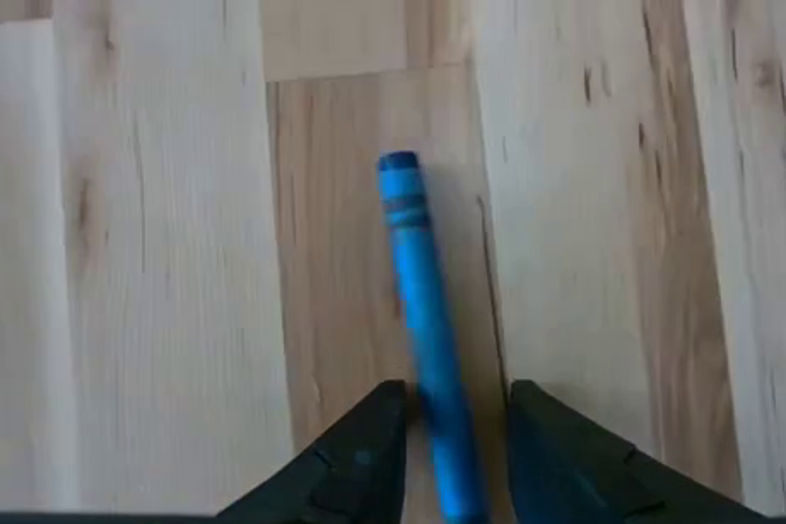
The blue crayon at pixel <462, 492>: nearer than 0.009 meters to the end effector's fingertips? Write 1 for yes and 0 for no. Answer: 0
